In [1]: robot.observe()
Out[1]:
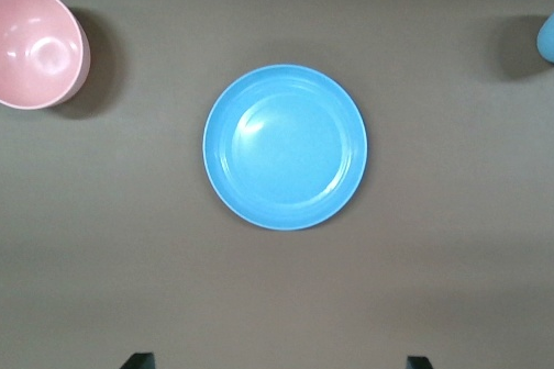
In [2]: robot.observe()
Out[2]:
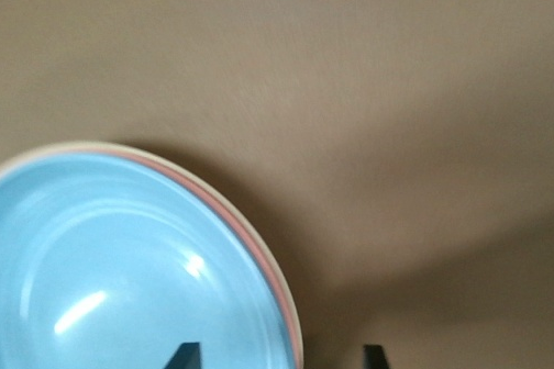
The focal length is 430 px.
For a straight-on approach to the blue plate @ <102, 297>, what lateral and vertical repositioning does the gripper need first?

The lateral and vertical move bringing the gripper in line with the blue plate @ <102, 297> is 98 millimeters to the left and 8 millimeters up.

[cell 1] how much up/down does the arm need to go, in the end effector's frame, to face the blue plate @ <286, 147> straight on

Seen from the wrist camera, the blue plate @ <286, 147> sits off the gripper axis vertically, at 96 millimeters up.

